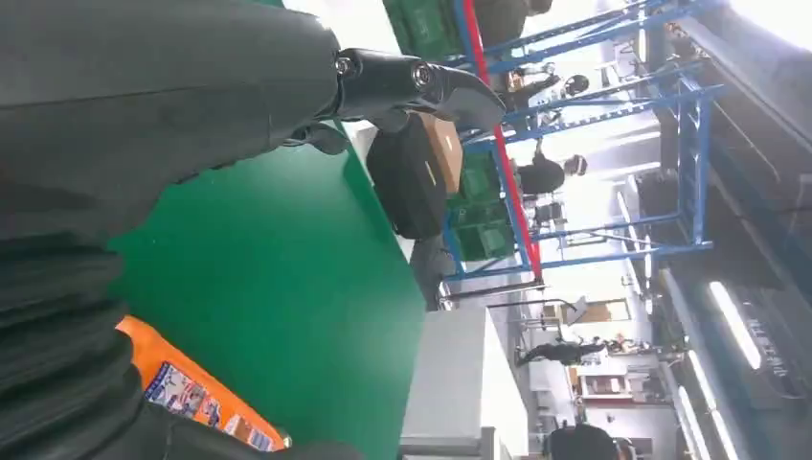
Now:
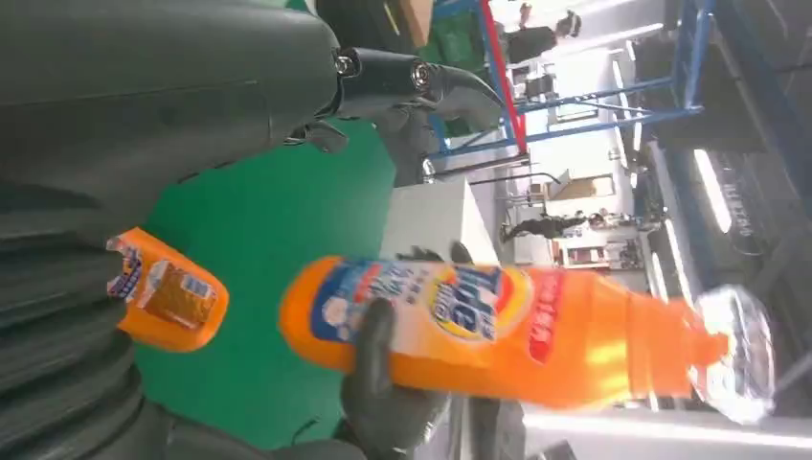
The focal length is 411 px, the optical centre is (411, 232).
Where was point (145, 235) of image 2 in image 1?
[223, 390]
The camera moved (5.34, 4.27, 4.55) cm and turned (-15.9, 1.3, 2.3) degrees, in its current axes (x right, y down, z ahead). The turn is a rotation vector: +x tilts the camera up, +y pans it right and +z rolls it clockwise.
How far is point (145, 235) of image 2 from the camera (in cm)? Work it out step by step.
Match in image 1: (223, 390)
Lens distortion: small
Without the rotation = (223, 390) rotated by (15.9, -1.3, -2.3) degrees = (228, 277)
Disparity in x = 228 - 145 = 83 px
Pixels from centre = 228 - 411 = -183 px
Depth = (focal length · move right - pixels from centre · move ahead) / disparity = (411 · 5.34 - (-183) · 4.55) / 83 = (2194.74 - (-832.65)) / 83 = 3027.39 / 83 = 36.5 cm
